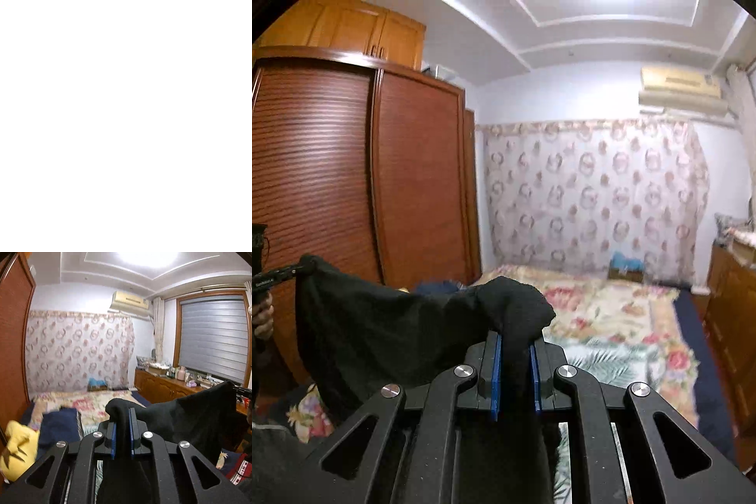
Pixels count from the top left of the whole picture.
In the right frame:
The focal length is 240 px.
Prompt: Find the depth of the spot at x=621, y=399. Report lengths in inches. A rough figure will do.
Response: Seen from the camera, the spot at x=621, y=399 lies at a depth of 2 inches.

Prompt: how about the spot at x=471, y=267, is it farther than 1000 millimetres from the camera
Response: Yes

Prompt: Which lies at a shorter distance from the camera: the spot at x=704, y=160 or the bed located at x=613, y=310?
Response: When the spot at x=704, y=160 and the bed located at x=613, y=310 are compared by distance to the camera, the closer is the bed located at x=613, y=310.

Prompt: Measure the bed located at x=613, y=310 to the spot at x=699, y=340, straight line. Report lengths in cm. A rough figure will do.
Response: A string stretched from the bed located at x=613, y=310 to the spot at x=699, y=340 would measure 53 centimetres.

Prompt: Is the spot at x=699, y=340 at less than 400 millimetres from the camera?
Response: No

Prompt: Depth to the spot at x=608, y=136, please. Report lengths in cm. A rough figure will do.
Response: From where the picture was taken, the spot at x=608, y=136 is about 200 centimetres away.

